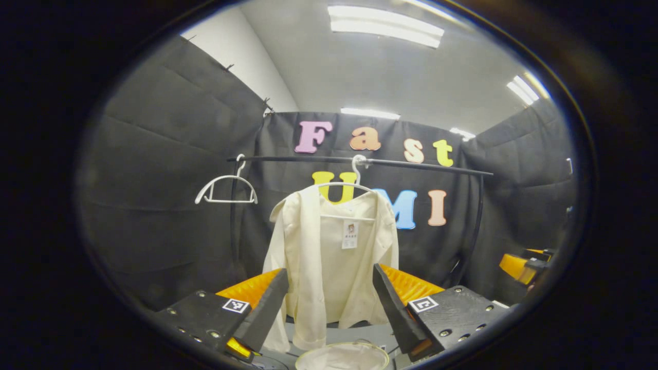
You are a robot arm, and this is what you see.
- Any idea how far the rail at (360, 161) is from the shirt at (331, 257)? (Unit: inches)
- 13.0 inches
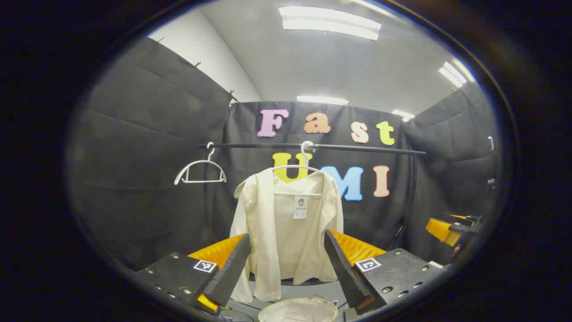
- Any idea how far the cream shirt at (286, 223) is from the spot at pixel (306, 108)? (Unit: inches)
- 48.0 inches
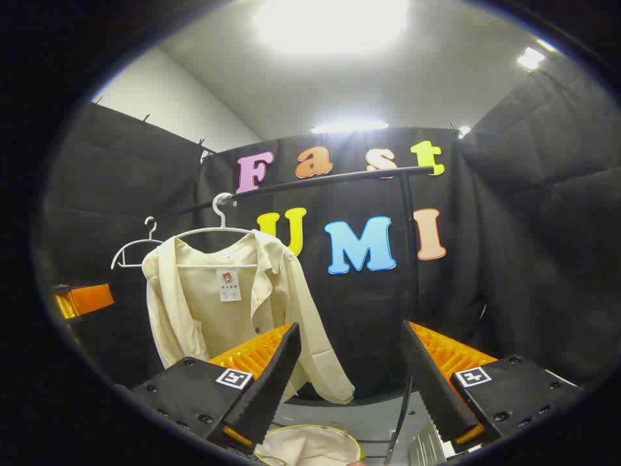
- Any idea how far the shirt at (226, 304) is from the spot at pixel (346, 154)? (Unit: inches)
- 41.8 inches
